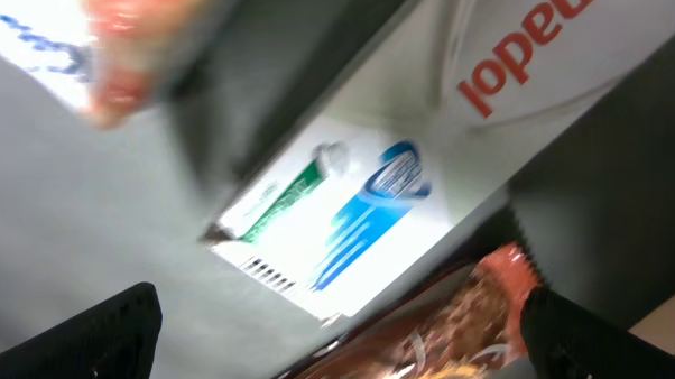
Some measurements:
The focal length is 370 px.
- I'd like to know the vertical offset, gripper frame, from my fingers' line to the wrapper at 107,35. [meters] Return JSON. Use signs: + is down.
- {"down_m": -0.066}
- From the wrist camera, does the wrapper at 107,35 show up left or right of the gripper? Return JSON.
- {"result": "left"}
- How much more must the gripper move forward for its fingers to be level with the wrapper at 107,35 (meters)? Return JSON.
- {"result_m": 0.008}
